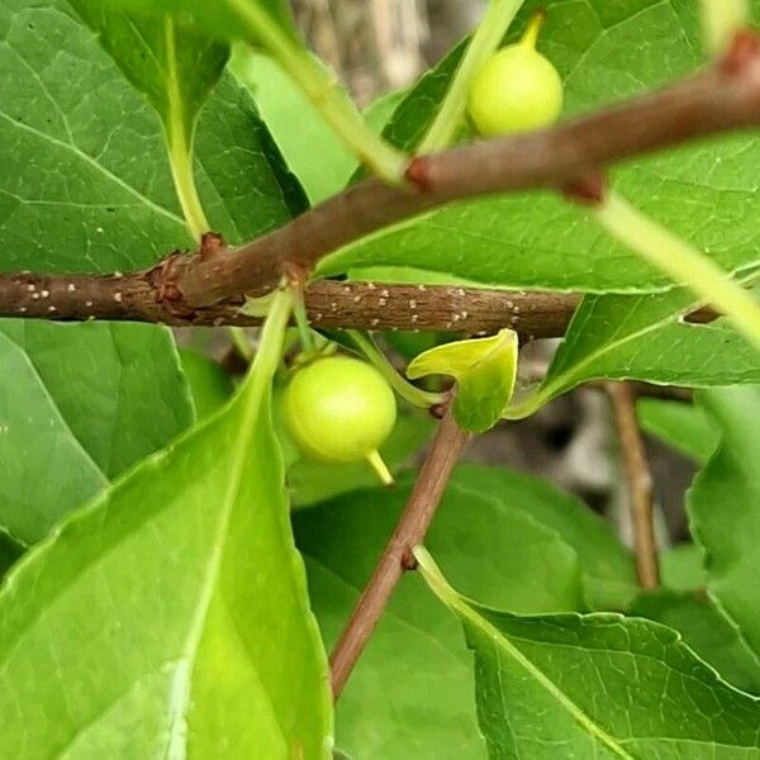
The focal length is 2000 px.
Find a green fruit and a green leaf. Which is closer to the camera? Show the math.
Green fruit: at (340, 411), depth ≈ 10.8 cm
Green leaf: at (418, 628), depth ≈ 14.7 cm
Compare the depths: 10.8 < 14.7
Answer: green fruit
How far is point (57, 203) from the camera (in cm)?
12.7
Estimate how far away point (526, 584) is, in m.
0.149
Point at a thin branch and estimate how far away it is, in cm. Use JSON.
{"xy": [399, 549], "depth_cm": 12.5}
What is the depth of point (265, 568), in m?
0.102
